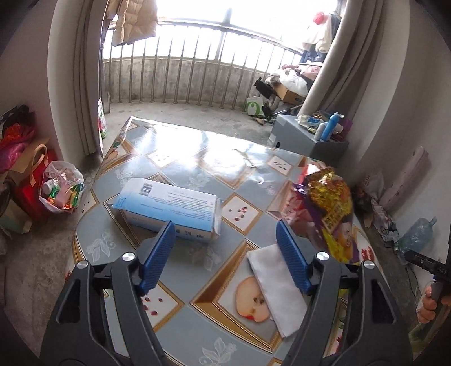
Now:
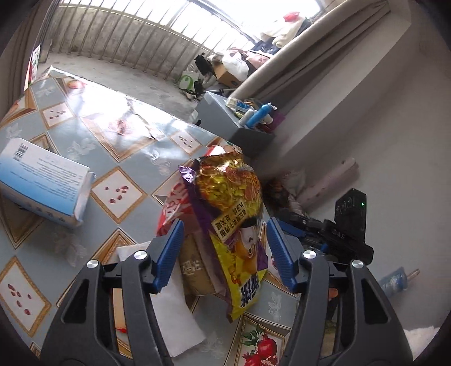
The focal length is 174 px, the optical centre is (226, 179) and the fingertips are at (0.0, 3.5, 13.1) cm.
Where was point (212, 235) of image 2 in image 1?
[323, 229]
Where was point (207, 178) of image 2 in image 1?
[315, 189]
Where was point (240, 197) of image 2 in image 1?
[337, 200]
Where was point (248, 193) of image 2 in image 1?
[342, 197]
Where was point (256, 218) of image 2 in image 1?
[350, 216]
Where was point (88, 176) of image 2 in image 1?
[218, 202]
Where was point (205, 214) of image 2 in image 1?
[317, 214]
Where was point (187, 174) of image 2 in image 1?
[300, 189]
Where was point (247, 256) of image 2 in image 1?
[346, 245]
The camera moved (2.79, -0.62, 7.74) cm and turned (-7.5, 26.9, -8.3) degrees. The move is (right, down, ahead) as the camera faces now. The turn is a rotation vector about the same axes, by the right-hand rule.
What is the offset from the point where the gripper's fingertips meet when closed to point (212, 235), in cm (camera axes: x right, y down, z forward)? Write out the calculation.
Same point in image 1: (323, 229)
Lens distortion: too large to triangulate
Depth ≈ 15.6 cm
Right of the camera ≈ -1.3 cm
Down from the camera ≈ 5.2 cm
Offset = (right, down, depth) - fingertips = (-1.3, 5.2, 15.6) - (0.0, 3.5, 13.1) = (-1.3, 1.7, 2.5) cm
Would closing now pinch that exact spot? no
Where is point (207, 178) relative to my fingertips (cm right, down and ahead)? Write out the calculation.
Same point in image 1: (315, 189)
Lens distortion: too large to triangulate
Depth ≈ 17.4 cm
Right of the camera = (x - centre x) · depth / focal length = (207 - 226) · 17.4 / 174 = -1.9 cm
Down from the camera = (y - centre y) · depth / focal length = (178 - 179) · 17.4 / 174 = -0.1 cm
Offset = (right, down, depth) - fingertips = (-1.9, -0.1, 17.4) - (0.0, 3.5, 13.1) = (-1.9, -3.6, 4.3) cm
Would closing now pinch that exact spot? no
